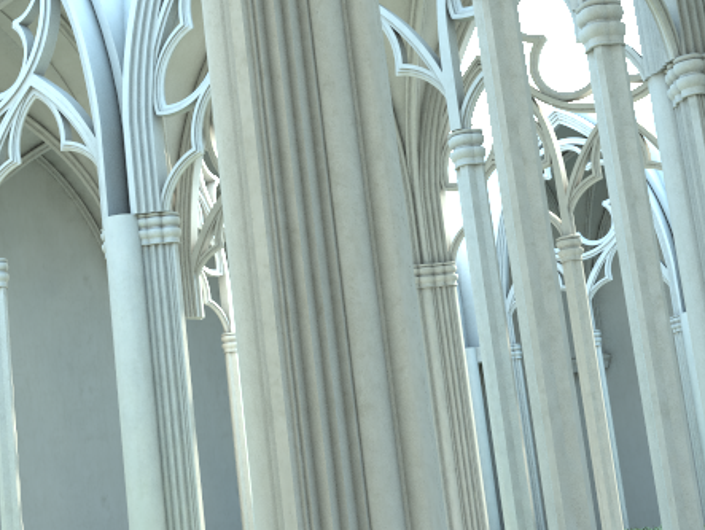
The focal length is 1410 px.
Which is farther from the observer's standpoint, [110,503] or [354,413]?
[110,503]

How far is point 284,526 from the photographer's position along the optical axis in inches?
170

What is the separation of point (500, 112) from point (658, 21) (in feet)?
9.17

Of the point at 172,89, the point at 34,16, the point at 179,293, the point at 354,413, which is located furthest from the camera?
the point at 172,89

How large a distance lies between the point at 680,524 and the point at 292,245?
10.8ft

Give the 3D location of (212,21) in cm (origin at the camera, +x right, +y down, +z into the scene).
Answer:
(-49, -84, 485)

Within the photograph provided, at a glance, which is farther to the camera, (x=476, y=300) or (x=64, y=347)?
(x=64, y=347)

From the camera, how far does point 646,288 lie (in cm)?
712

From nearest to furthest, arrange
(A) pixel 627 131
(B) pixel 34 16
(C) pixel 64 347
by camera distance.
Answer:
(A) pixel 627 131
(B) pixel 34 16
(C) pixel 64 347

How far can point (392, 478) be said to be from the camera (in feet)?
14.3

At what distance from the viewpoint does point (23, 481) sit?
67.1 ft

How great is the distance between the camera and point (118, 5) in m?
11.9

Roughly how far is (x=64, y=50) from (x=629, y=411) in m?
14.8

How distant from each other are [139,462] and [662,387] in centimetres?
479

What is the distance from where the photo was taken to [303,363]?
437 cm

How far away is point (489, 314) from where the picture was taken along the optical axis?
9405mm

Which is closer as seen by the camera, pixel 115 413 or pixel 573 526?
pixel 573 526

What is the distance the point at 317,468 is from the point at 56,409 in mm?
17641

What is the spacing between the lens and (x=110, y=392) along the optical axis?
883 inches

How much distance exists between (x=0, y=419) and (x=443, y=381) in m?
4.86

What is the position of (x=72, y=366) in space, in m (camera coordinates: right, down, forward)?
(-4.37, 1.59, 21.79)

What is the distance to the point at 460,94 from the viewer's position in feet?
31.8

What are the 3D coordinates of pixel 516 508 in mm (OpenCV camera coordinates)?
(1042, 1557, 9194)
